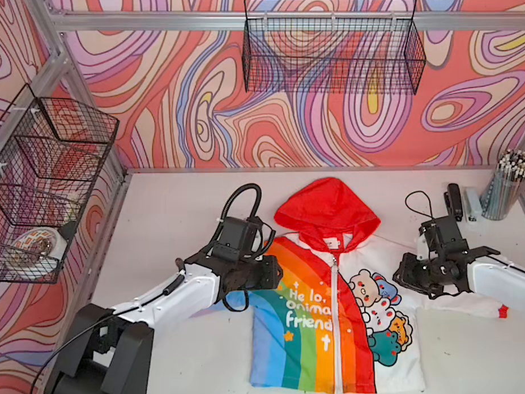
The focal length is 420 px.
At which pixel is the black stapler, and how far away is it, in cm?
(454, 203), 110.1 cm
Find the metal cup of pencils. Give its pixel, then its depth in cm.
(499, 195), 104.6 cm
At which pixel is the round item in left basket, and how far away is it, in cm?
(34, 246), 74.8 cm
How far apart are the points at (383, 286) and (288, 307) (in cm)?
22.8
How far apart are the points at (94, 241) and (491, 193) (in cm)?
105.5
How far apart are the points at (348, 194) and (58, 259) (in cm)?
71.9
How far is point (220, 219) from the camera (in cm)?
73.0
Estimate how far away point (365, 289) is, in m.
0.969
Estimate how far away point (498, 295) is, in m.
0.621
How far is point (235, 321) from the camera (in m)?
0.923
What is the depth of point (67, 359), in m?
0.461
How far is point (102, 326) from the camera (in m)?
0.490
